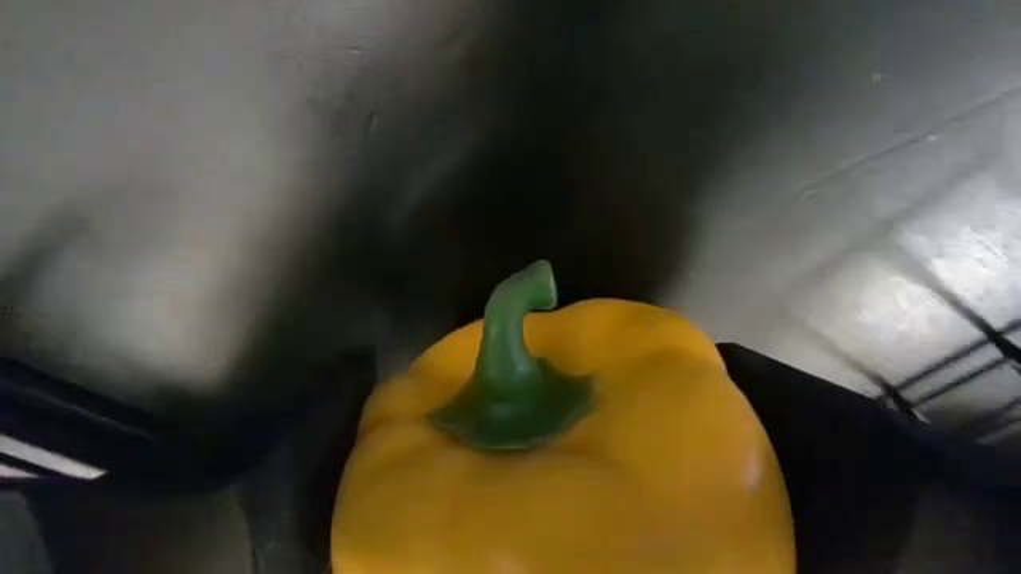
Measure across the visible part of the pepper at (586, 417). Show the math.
Actual size: about 6.3 cm
Opposite edges: (362, 417), (756, 417)
Size in the image = 756 - 362 = 394 px
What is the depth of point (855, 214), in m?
0.108
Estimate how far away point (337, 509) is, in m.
0.075
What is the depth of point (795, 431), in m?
0.082
